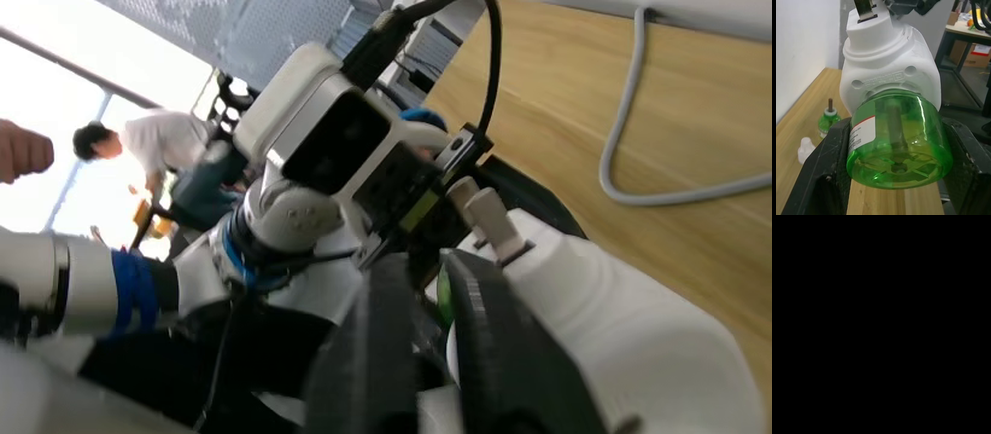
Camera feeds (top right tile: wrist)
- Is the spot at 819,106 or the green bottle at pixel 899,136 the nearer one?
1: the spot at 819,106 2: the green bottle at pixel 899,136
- 2
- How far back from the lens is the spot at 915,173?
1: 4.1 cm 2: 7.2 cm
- 2
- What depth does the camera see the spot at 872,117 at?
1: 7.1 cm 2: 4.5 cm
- 1
